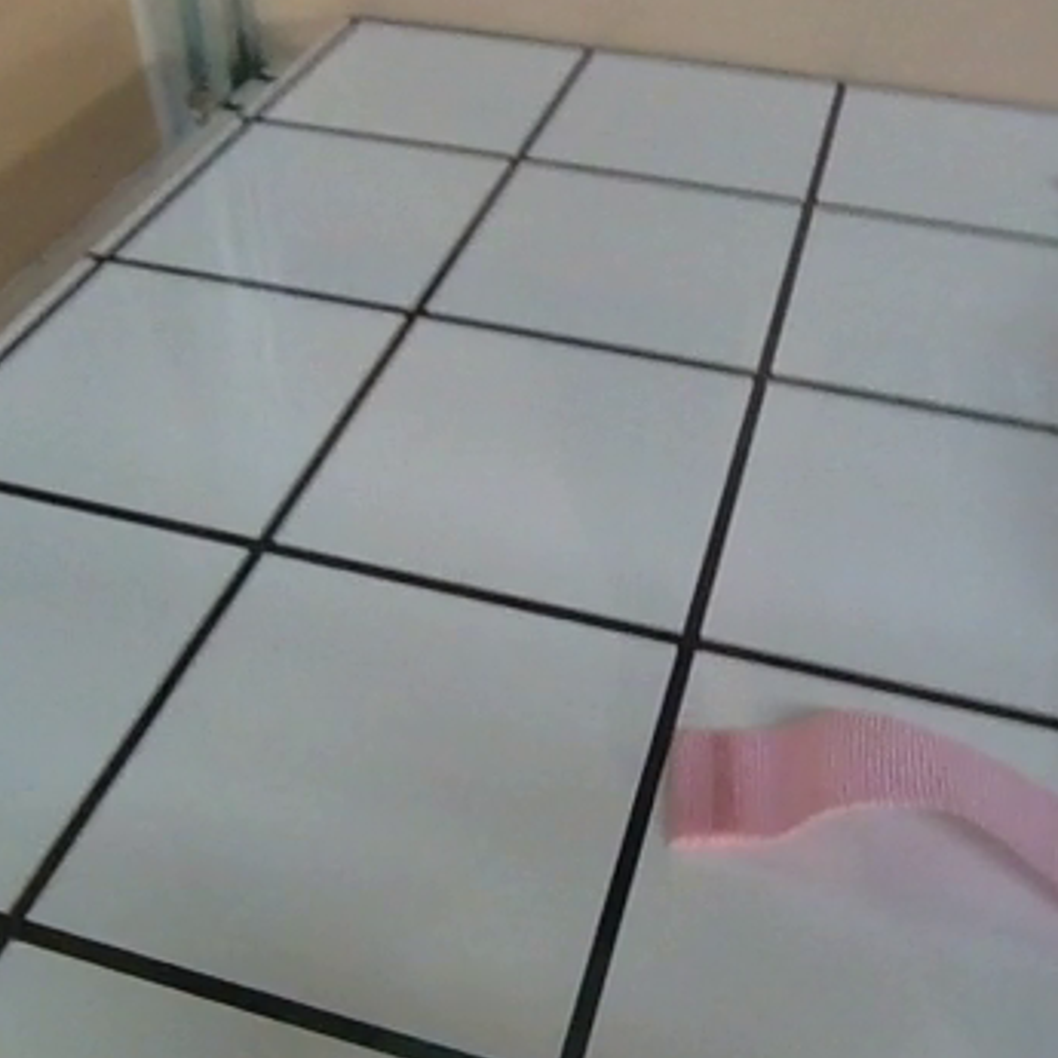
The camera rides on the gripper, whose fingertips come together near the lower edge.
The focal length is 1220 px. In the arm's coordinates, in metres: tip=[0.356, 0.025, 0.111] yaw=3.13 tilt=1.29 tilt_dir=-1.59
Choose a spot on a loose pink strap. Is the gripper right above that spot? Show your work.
Loose pink strap: at (912, 759)
Spot straight below the gripper: below the image
Gap right in the image ≈ 0.070 m
Gap up in the image ≈ 0.102 m
Image right, in the arm's axes = (cos(yaw), sin(yaw)) = (cos(3.13), sin(3.13)) = (-1.000, 0.012)
Image up, in the arm's axes = (-sin(yaw), cos(yaw)) = (-0.012, -1.000)
Move = gap right × image right + gap up × image up = 0.070 × (-1.000, 0.012) + 0.102 × (-0.012, -1.000) = (-0.071, -0.101) m
Target = tip + move = (0.356, 0.025) + (-0.071, -0.101) = (0.285, -0.076) m
Length of the move = √((-0.071)² + (-0.101)²) = 0.123 m
Lined up (within 0.02 m)? 0.123 ≥ 0.02, so no
